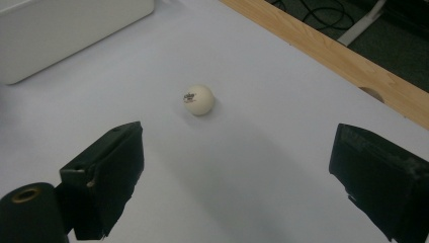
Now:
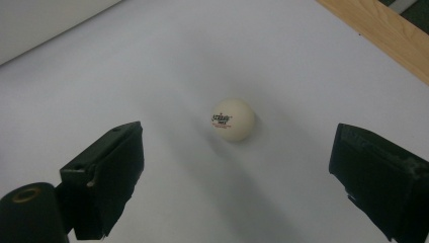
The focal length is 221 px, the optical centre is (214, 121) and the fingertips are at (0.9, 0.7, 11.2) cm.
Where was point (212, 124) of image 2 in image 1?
[184, 101]
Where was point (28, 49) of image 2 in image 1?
[48, 65]
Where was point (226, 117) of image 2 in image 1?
[192, 95]
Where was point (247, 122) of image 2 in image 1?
[208, 99]
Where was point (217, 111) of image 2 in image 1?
[186, 92]
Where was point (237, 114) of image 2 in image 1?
[200, 94]
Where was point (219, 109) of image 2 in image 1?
[188, 91]
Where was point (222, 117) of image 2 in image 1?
[190, 95]
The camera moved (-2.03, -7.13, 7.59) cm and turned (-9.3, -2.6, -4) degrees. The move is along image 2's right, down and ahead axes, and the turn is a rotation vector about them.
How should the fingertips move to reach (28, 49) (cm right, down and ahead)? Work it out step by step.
In image 1: (48, 65)
Lens distortion: small
Without the rotation = (48, 65) rotated by (9.3, 2.6, 4) degrees = (59, 16)
Disparity in y = 16 − 49 = -33 px
Pixels from centre = 16 − 121 = -105 px
Depth = (focal length × move down − pixels from centre × move ahead) ÷ disparity = (221 × (-7.13) − (-105) × 7.59) ÷ (-33) = (-1575.73 − (-796.95)) ÷ (-33) = -778.78 ÷ (-33) = 23.6 cm
Right of the camera ≈ -20.0 cm
Down from the camera ≈ -7.8 cm
Offset = (right, down, depth) − fingertips = (-20.0, -7.8, 23.6) − (0.9, 0.7, 11.2) = (-20.9, -8.5, 12.4) cm
Would the fingertips close on that exact spot? no
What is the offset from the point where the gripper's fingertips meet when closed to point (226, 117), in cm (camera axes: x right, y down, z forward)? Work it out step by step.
In image 1: (192, 95)
Lens distortion: small
Without the rotation = (192, 95) rotated by (9.3, 2.6, 4) degrees = (205, 57)
Disparity in y = 57 − 117 = -60 px
Pixels from centre = 57 − 121 = -64 px
Depth = (focal length × move down − pixels from centre × move ahead) ÷ disparity = (221 × (-7.13) − (-64) × 7.59) ÷ (-60) = (-1575.73 − (-485.76)) ÷ (-60) = -1089.97 ÷ (-60) = 18.2 cm
Right of the camera = (x − centre x) × depth ÷ focal length = (226 − 214) × 18.2 ÷ 221 = 1.0 cm
Down from the camera = (y − centre y) × depth ÷ focal length = (117 − 121) × 18.2 ÷ 221 = -0.3 cm
Offset = (right, down, depth) − fingertips = (1.0, -0.3, 18.2) − (0.9, 0.7, 11.2) = (0.1, -1.0, 7.0) cm
Would the fingertips close on that exact spot? no
